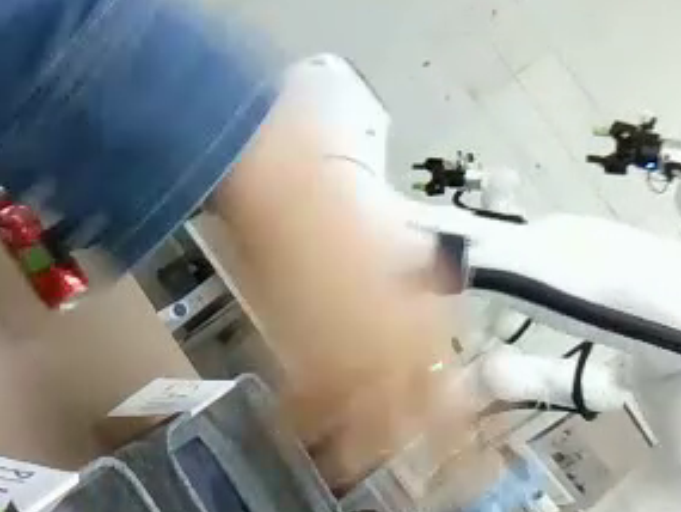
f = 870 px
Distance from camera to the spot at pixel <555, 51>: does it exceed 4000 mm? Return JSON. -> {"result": false}
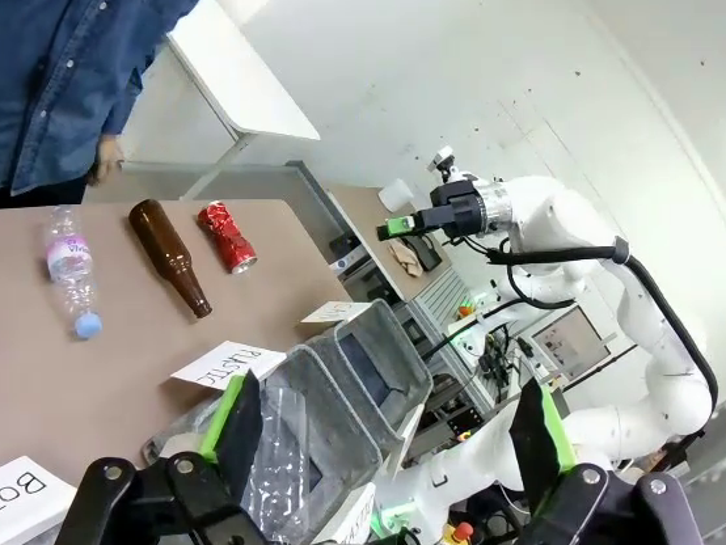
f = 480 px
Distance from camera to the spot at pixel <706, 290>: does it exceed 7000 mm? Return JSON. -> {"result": false}
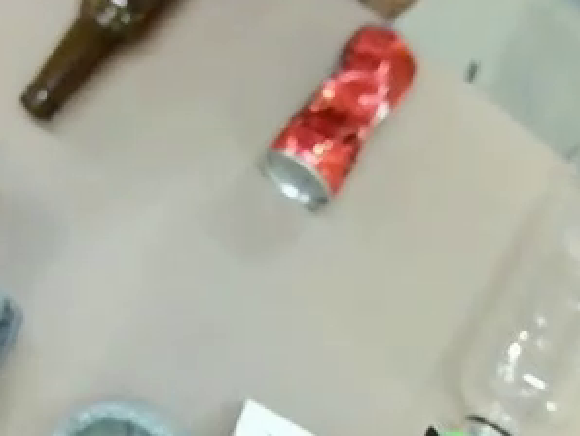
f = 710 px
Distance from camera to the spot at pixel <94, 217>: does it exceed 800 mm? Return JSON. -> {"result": false}
